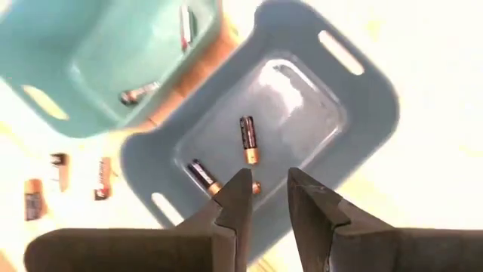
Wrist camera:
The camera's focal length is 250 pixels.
**Sweeping your eyes across from the left edge, would the teal bin near (87,49) be seen after or before the midpoint?**
before

**If a marble started at the teal bin near (87,49) and rolled straight toward the right edge of the photo, would it cross the photo's centre line?**
yes

